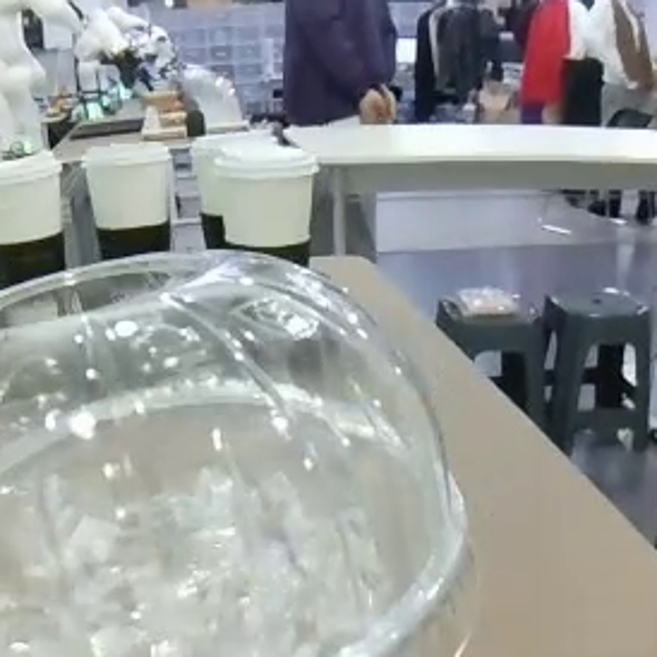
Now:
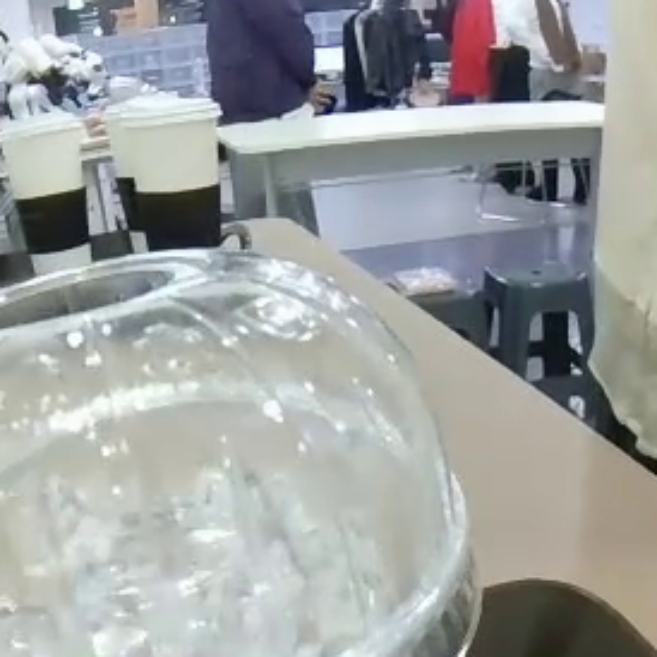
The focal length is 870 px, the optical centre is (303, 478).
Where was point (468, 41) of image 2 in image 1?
[543, 49]
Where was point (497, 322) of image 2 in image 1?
[554, 347]
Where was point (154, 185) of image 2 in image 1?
[247, 237]
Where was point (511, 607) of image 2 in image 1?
out of view
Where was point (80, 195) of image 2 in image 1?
[163, 227]
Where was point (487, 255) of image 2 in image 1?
[546, 272]
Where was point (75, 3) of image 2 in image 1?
out of view
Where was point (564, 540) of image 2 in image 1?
out of view
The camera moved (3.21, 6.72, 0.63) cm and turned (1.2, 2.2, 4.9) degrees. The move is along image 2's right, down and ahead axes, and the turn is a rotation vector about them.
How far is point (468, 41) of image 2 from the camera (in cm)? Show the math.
Same point in image 1: (543, 49)
Lens distortion: too large to triangulate
Depth ~ 537.0 cm
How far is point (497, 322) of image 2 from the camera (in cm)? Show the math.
Same point in image 1: (554, 347)
Lens distortion: too large to triangulate
Depth ~ 237.2 cm
